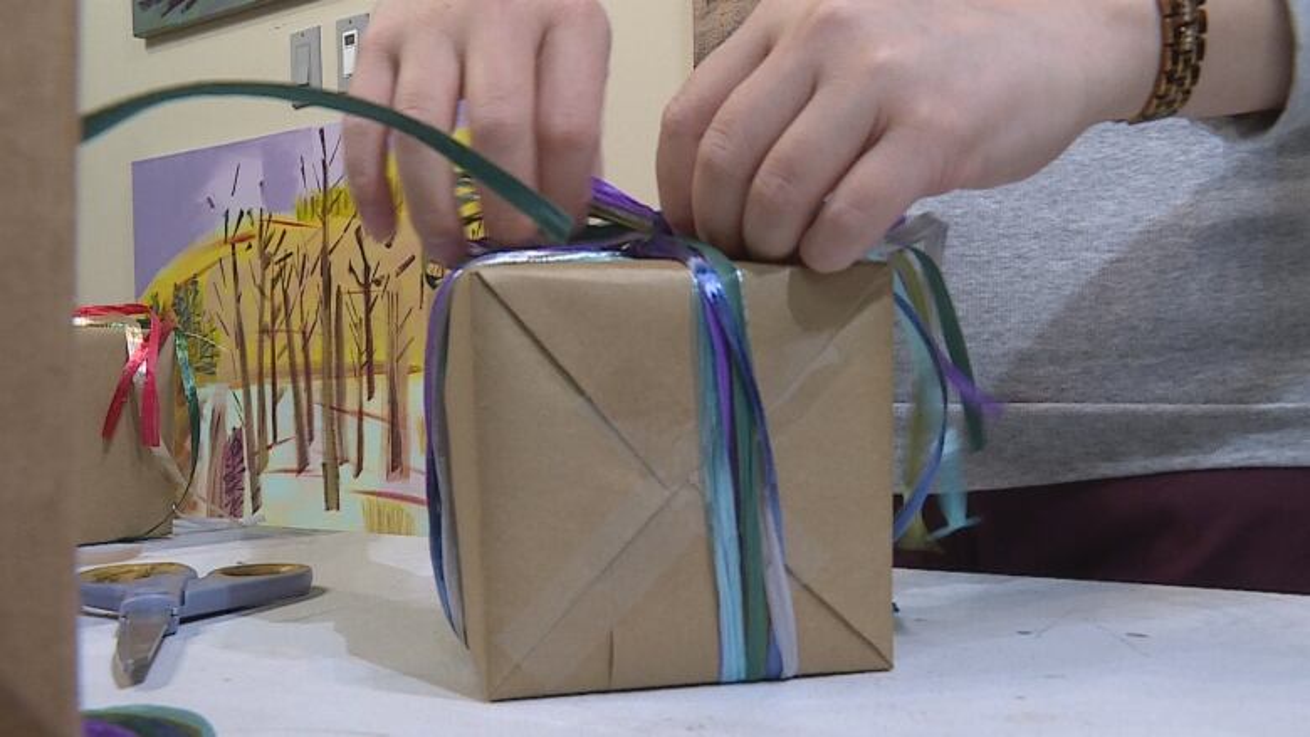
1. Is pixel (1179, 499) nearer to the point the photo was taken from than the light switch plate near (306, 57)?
yes
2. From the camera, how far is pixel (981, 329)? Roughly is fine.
The distance from the camera to pixel (981, 329) is 1.5 m.
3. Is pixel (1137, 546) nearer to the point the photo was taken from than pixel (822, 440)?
no
